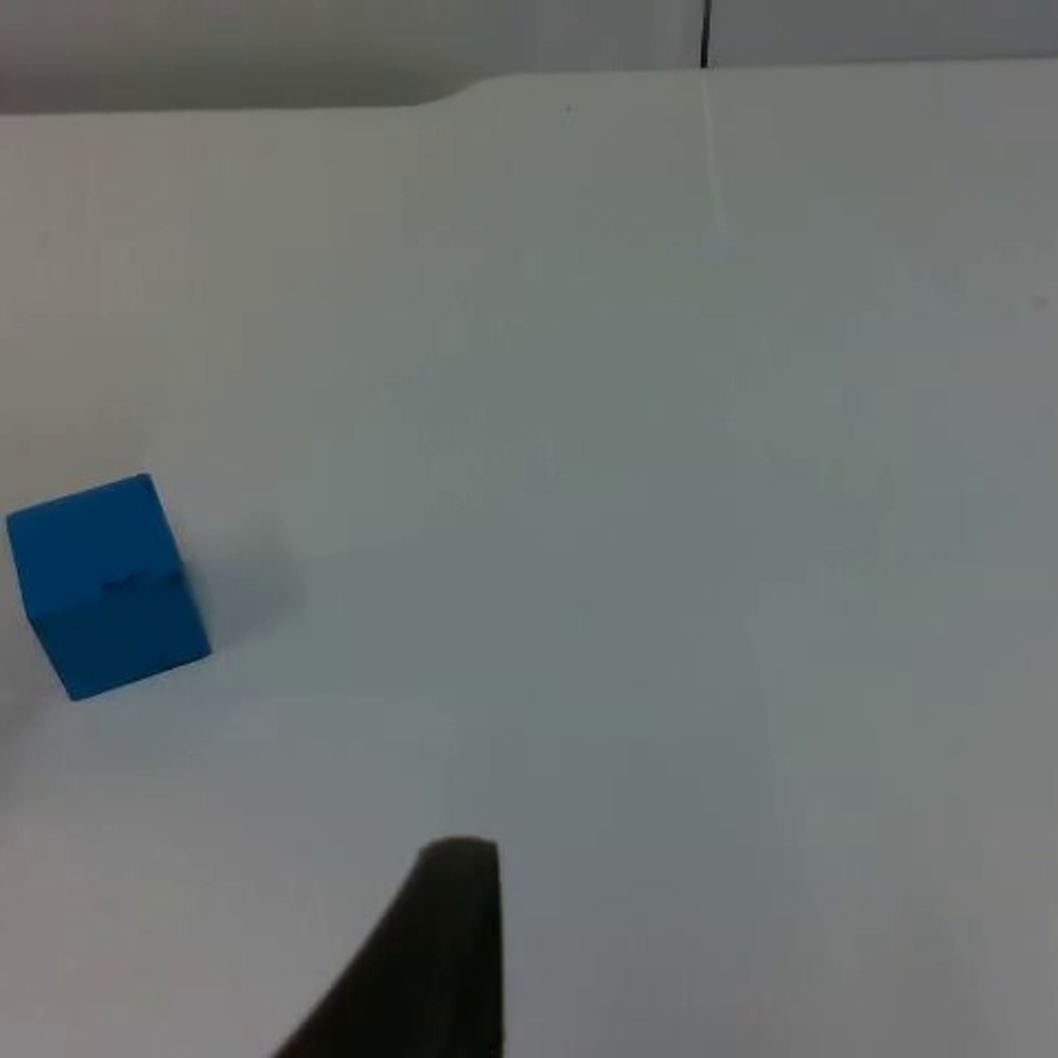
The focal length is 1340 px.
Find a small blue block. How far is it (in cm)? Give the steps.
Position in the image: (106, 596)
Edge pixels: (72, 493), (134, 679)
Size in pixels = √((134 − 72)² + (679 − 493)²) = 196 px
Physical size ≈ 6.7 cm
Distance from the camera = focal length × physical size / size in pixels = 1340 × 6.7 / 196 = 45.8 cm
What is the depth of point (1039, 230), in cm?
63.2
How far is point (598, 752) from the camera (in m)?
0.449
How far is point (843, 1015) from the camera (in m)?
0.389
